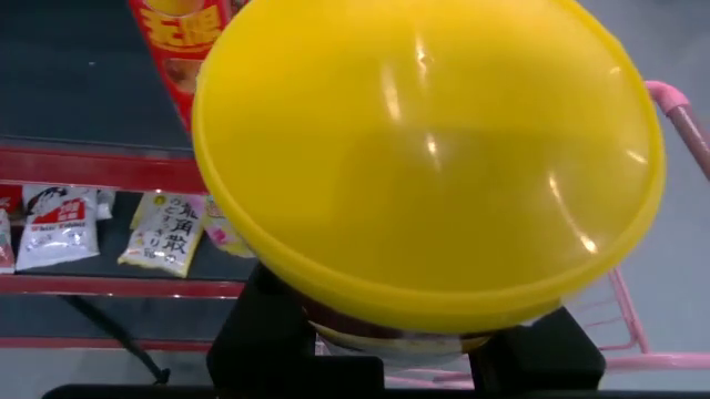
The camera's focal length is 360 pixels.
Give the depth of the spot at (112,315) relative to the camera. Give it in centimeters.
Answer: 104.5 cm.
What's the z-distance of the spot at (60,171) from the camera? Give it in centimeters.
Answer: 35.2 cm.
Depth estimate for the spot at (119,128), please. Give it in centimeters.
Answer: 35.9 cm.
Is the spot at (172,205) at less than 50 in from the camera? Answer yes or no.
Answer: Yes.
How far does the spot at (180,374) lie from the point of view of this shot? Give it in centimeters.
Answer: 104.1 cm.
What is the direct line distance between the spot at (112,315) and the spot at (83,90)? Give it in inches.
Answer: 35.3 in.
